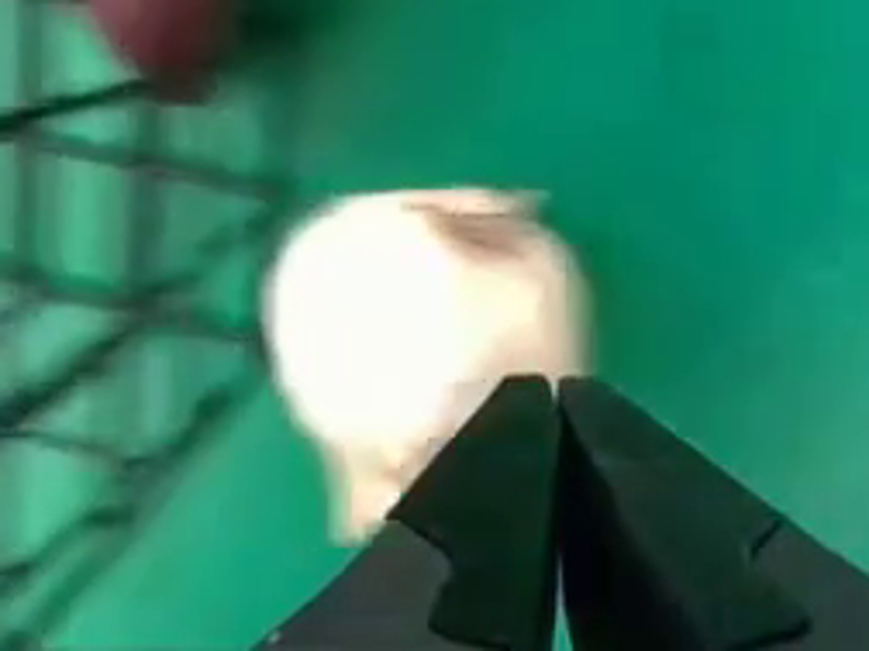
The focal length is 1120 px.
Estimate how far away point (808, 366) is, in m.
0.17
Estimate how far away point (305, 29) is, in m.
0.18
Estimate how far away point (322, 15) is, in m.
0.18
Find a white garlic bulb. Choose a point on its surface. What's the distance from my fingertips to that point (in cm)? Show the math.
Where the fingertips would meet: at (565, 437), depth ≈ 11.0 cm
White garlic bulb: at (422, 287), depth ≈ 14.4 cm
Ahead = object depth - fingertip depth = 14.4 - 11.0 = 3.4 cm
Right of the fingertips ≈ -1.5 cm
Down from the fingertips ≈ -1.3 cm
Straight-line distance = √(ahead² + right² + down²) = √(3.4² + (-1.5)² + (-1.3)²) = 3.9 cm
